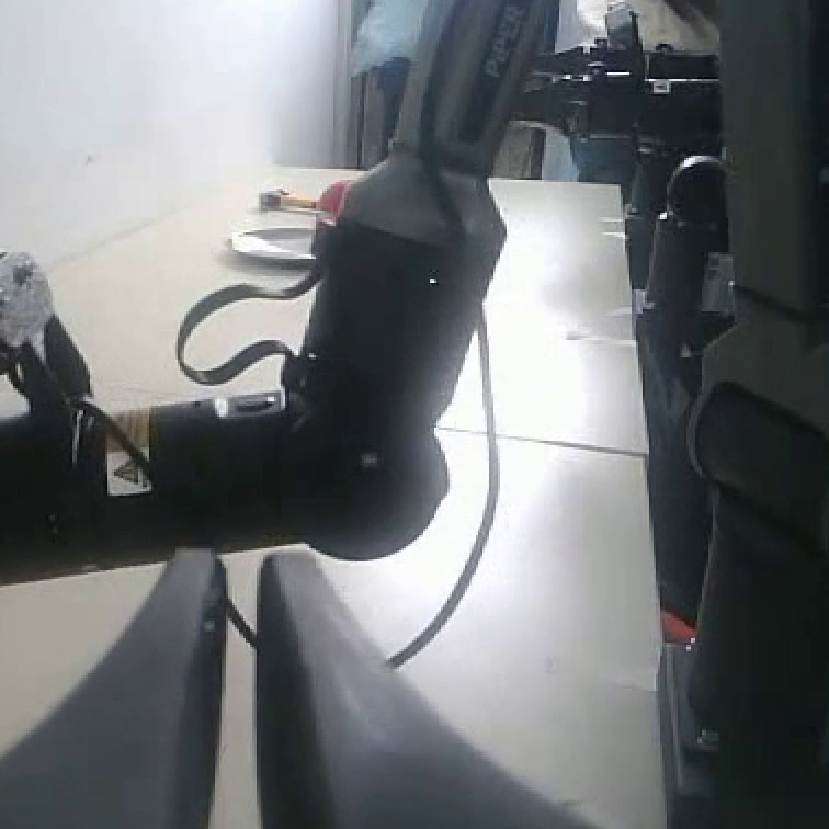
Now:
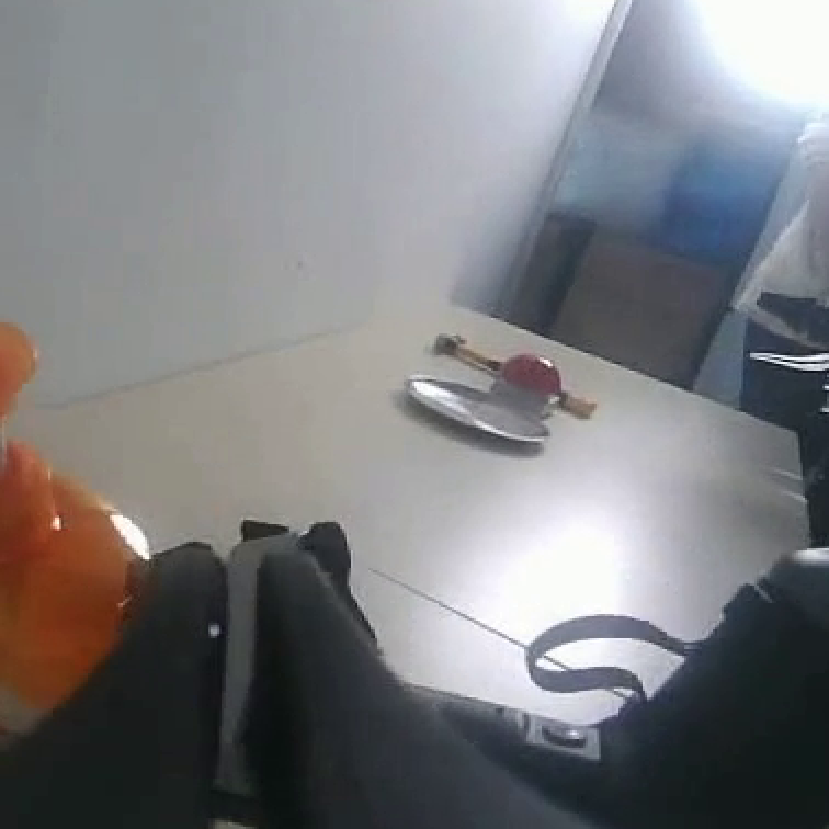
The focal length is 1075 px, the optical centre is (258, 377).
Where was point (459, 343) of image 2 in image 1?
[283, 195]
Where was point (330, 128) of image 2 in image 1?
[72, 13]
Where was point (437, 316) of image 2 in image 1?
[261, 180]
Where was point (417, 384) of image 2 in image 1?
[240, 239]
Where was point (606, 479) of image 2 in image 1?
hidden
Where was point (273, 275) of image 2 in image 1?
[64, 172]
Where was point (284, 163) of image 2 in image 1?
[33, 57]
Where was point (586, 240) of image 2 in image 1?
[403, 81]
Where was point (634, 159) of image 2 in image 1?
out of view
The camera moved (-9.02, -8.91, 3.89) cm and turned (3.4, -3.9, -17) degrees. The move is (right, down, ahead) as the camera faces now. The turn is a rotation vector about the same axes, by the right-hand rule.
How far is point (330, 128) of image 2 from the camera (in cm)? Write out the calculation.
In image 1: (72, 13)
Lens distortion: small
Without the rotation = (72, 13) rotated by (-3.4, 3.9, 17) degrees = (250, 57)
Disparity in x = 250 - 330 = -80 px
Pixels from centre = 250 - 258 = -8 px
Depth = (focal length * move right - pixels from centre * move ahead) / disparity = (1075 * (-9.02) - (-8) * 3.89) / (-80) = (-9696.5 - (-31.12)) / (-80) = -9665.38 / (-80) = 120.8 cm
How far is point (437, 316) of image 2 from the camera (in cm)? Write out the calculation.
In image 1: (261, 180)
Lens distortion: small
Without the rotation = (261, 180) rotated by (-3.4, 3.9, 17) degrees = (381, 264)
Disparity in x = 381 - 437 = -56 px
Pixels from centre = 381 - 258 = 123 px
Depth = (focal length * move right - pixels from centre * move ahead) / disparity = (1075 * (-9.02) - 123 * 3.89) / (-56) = (-9696.5 - 478.47) / (-56) = -10174.97 / (-56) = 181.7 cm
